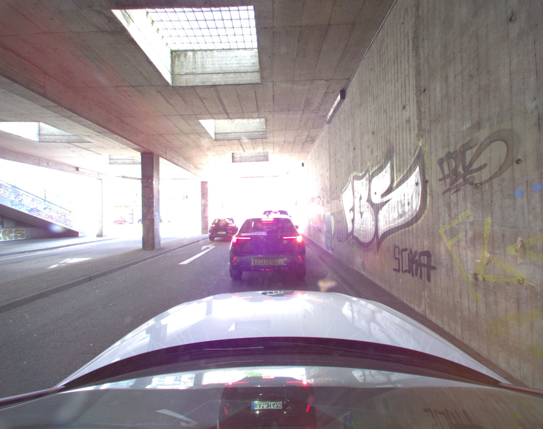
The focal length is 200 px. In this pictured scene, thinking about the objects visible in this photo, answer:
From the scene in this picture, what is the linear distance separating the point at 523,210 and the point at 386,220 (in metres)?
2.04

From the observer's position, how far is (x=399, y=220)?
3.33m

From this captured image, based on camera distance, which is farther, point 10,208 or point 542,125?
point 10,208

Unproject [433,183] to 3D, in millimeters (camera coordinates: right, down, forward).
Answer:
(2036, -376, 2608)

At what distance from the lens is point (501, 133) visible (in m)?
1.84

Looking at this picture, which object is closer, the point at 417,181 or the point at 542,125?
the point at 542,125

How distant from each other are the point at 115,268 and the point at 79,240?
11.7 m

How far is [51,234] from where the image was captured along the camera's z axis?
15.3 meters

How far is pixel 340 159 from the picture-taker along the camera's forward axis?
620 centimetres

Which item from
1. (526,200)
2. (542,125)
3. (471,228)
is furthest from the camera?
(471,228)

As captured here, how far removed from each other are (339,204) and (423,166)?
3.60 meters

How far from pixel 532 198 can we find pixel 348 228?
4.06 metres

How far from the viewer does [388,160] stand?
3.63 meters

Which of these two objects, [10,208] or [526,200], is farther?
[10,208]

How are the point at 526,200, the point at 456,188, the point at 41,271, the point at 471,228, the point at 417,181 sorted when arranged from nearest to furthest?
the point at 526,200, the point at 471,228, the point at 456,188, the point at 417,181, the point at 41,271

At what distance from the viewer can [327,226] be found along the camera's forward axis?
7759 mm

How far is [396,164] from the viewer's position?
3.37 meters

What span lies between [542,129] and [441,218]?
3.92ft

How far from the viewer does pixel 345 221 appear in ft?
19.1

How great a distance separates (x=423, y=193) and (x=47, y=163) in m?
18.1

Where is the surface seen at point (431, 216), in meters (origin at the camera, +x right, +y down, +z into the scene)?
(2.05, 0.04, 2.67)

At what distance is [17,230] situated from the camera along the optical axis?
13.3 m

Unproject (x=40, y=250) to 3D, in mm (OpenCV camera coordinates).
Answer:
(-12135, 1910, 10501)
